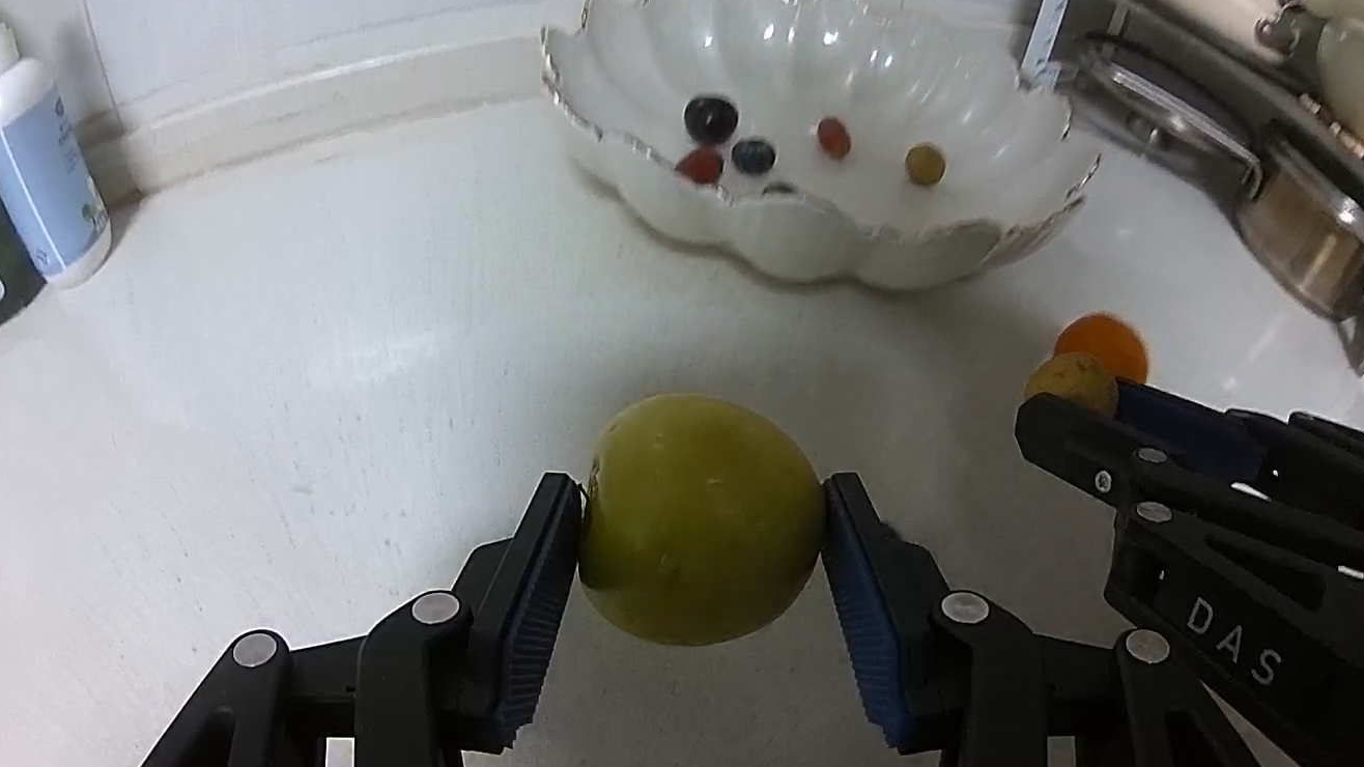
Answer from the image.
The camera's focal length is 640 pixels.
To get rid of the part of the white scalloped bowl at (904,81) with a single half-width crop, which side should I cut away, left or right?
right
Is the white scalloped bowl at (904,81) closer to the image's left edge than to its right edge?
no
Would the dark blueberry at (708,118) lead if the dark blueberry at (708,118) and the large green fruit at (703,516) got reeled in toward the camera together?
no
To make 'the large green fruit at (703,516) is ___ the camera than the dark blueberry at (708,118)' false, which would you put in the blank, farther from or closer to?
farther from
